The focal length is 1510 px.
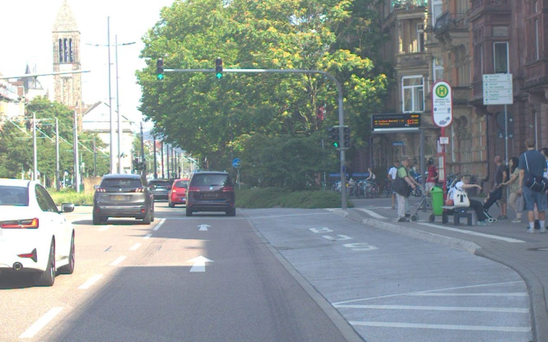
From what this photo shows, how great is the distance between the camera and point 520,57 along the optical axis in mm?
63280

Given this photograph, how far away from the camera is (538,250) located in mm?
24018

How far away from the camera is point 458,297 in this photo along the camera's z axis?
55.6 ft

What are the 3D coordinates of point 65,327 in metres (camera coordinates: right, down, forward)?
(-2.03, 1.52, 14.62)

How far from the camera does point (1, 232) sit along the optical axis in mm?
18560

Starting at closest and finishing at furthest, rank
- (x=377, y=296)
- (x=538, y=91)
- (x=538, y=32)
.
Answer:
(x=377, y=296), (x=538, y=32), (x=538, y=91)

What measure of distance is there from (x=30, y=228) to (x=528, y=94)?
113 ft

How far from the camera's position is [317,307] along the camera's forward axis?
54.7ft

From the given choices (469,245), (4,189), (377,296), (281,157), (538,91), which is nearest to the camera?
(377,296)

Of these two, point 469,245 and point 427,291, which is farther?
point 469,245

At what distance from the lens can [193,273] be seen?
74.4 ft

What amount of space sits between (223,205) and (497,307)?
132 ft

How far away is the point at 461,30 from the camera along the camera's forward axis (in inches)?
2931

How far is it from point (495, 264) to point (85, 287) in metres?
6.35

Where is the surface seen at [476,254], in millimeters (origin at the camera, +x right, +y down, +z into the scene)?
(3319, 1368, 24786)

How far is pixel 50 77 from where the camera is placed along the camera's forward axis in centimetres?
5801

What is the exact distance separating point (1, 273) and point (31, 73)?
3948 centimetres

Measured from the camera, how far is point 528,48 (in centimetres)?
6236

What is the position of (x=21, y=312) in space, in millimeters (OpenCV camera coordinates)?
(-2695, 1503, 16027)

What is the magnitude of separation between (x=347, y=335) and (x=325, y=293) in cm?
498

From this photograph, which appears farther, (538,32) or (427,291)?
(538,32)

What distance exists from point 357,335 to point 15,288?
684 centimetres

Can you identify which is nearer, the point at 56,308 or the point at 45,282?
the point at 56,308
